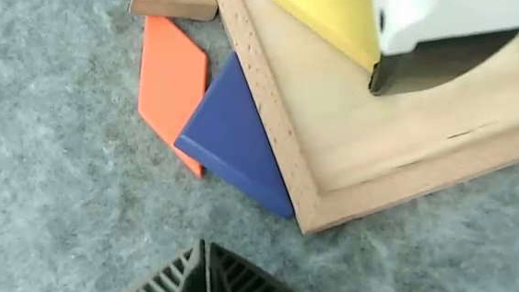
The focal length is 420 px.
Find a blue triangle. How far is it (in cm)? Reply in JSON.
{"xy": [230, 135], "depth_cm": 13.5}
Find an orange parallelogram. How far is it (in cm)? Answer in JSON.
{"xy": [171, 76], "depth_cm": 14.9}
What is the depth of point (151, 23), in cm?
15.4
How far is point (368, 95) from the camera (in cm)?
14.0
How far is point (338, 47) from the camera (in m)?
0.141
